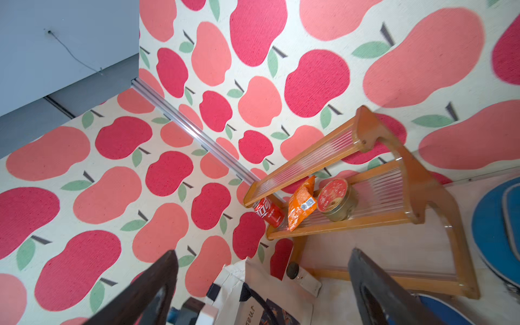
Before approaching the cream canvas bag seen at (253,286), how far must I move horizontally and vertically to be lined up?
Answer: The sideways and vertical offset from the gripper's axis to the cream canvas bag seen at (253,286) is 23 mm to the left and 392 mm down.
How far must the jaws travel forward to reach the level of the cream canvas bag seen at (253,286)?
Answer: Measured along the approach axis, the fingertips are short of the cream canvas bag seen at (253,286) by 213 mm.
